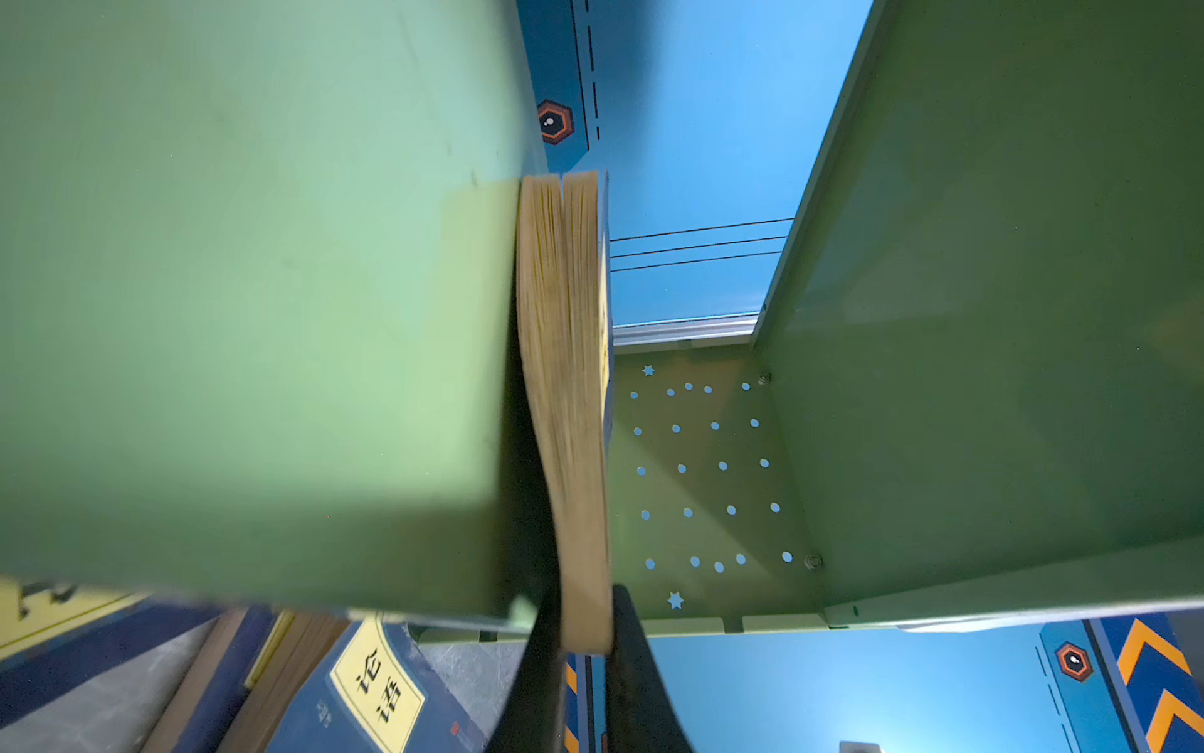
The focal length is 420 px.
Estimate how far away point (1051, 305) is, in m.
0.117
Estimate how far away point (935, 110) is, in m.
0.152
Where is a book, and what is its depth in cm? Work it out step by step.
Location: (562, 286)
Opposite edges: (558, 176), (575, 651)
Apparent size = √((575 − 558)² + (651 − 176)²) = 475 px
Real size ≈ 10.9 cm
Distance = focal length × real size / apparent size = 420 × 10.9 / 475 = 9.6 cm
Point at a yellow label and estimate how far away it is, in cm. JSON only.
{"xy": [382, 696], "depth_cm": 21.3}
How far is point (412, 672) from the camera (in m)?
0.238
